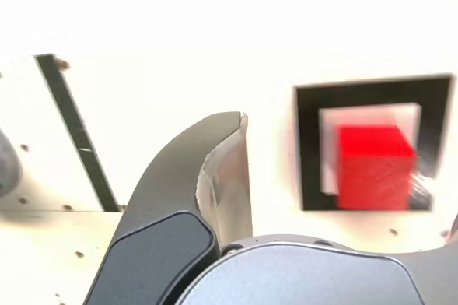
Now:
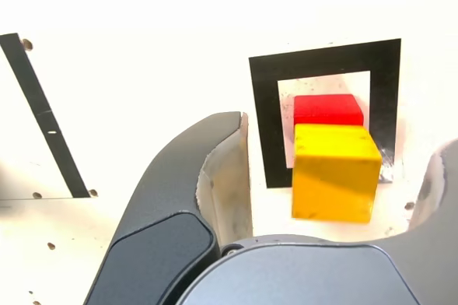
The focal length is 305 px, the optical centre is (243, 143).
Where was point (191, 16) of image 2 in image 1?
[237, 43]
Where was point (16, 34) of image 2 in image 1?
[52, 54]
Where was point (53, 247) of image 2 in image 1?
[81, 256]
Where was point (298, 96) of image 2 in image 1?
[342, 125]
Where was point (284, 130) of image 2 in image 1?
[324, 157]
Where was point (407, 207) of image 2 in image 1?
[442, 234]
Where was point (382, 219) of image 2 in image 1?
[416, 244]
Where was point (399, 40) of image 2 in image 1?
[450, 75]
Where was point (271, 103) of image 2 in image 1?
[313, 131]
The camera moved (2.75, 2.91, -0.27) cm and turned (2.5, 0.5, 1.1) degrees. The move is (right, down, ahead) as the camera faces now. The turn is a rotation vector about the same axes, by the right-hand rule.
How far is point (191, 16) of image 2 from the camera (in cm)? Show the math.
Match in image 1: (237, 43)
Lens distortion: small
With the camera's turn undone = (237, 43) rotated by (-2.5, -0.5, -1.1) degrees = (233, 58)
Parallax in x = 233 - 191 = 42 px
Pixels from centre = 233 - 243 = -10 px
Depth = (focal length * move right - pixels from centre * move ahead) / parallax = (305 * 2.75 - (-10) * (-0.27)) / 42 = (838.75 - 2.7) / 42 = 836.05 / 42 = 19.9 cm
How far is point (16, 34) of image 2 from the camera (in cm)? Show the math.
Match in image 1: (52, 54)
Lens distortion: small
With the camera's turn undone = (52, 54) rotated by (-2.5, -0.5, -1.1) degrees = (49, 71)
Parallax in y = 71 - 34 = 37 px
Pixels from centre = 71 - 143 = -72 px
Depth = (focal length * move down - pixels from centre * move ahead) / parallax = (305 * 2.91 - (-72) * (-0.27)) / 37 = (887.55 - 19.44) / 37 = 868.11 / 37 = 23.5 cm
